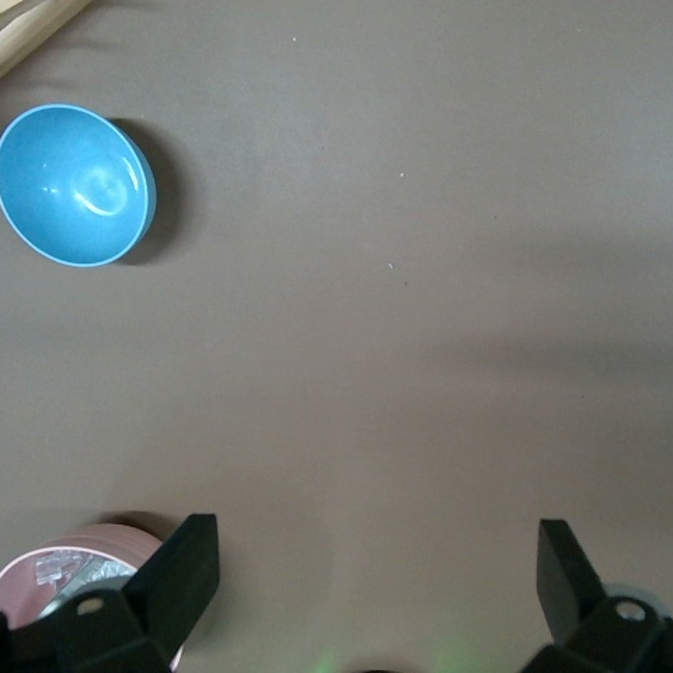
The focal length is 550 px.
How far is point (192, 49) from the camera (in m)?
0.48
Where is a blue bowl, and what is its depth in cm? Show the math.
Pixel: (75, 185)
Endpoints: (20, 236), (123, 133)
Span in pixels = √((123 − 20)² + (236 − 133)²) = 146 px
Physical span ≈ 13.3 cm
Depth = focal length × physical span ÷ span in pixels = 550 × 13.3 ÷ 146 = 50.1 cm
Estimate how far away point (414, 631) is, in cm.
64.7
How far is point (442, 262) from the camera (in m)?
0.53
